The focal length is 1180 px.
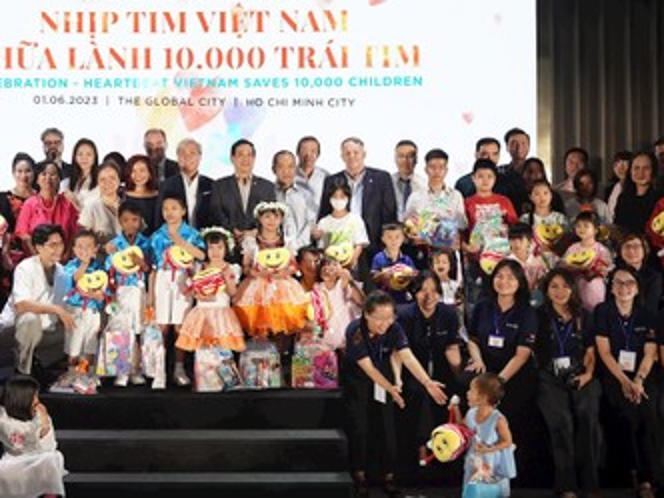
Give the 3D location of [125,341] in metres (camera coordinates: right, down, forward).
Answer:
(-1.14, 0.51, 6.42)

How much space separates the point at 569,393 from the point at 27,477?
9.20ft

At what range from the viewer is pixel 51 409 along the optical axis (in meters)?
6.23

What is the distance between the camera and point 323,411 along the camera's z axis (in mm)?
6346

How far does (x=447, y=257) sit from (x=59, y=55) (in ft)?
11.2

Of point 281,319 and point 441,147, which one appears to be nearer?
point 281,319

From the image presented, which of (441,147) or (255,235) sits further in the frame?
(441,147)

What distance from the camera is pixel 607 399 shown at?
6.43 m

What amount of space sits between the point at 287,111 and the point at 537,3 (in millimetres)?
2007

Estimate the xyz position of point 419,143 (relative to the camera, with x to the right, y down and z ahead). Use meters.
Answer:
(0.63, -0.78, 8.78)

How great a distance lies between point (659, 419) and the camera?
21.0 feet

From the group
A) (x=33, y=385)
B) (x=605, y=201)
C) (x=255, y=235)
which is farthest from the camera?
(x=605, y=201)

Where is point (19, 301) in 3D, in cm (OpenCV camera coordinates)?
(-175, 29, 646)

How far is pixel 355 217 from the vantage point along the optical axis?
23.3 feet

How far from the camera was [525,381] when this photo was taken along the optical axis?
21.1 ft

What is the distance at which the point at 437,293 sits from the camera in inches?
256

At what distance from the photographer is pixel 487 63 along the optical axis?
8.81 metres

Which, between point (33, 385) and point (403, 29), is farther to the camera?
point (403, 29)

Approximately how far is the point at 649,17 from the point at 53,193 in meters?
4.76

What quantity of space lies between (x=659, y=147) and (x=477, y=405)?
315cm

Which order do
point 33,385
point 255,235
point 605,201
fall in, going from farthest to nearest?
1. point 605,201
2. point 255,235
3. point 33,385

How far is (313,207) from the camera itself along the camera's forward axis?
759 cm

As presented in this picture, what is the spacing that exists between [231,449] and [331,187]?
6.05 feet
